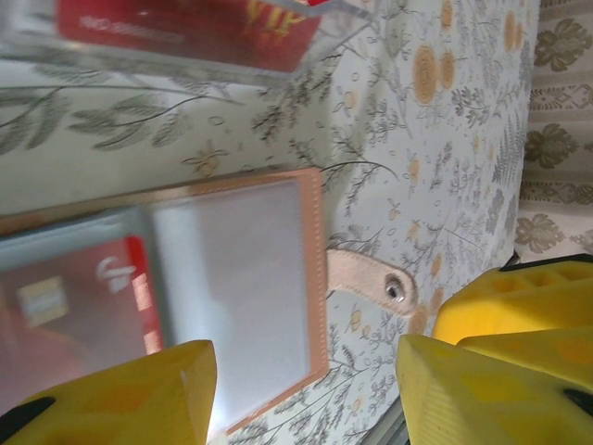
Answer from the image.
Depth-wise, which is further back, point <31, 252> or point <438, 40>? Answer: Point <438, 40>
Which is the closer of the two, point <249, 386> or point <0, 197>? Answer: Point <0, 197>
Out of point <319, 269> and point <493, 37>, which one is the farther away? Answer: Point <493, 37>
Along the viewing direction, how far away is point <359, 184> (inches)? Roughly is fine. Answer: 8 inches
how far between point <249, 386> and point <31, 252>
[inches] Roughly is fine. Answer: 4 inches
For the log: distance between point <493, 37> and point <438, 40> (inches)? Roughly is fine. Answer: 5 inches
What distance separates point <319, 269> from point <0, 197> (inches)? Roughly is fine. Answer: 5 inches
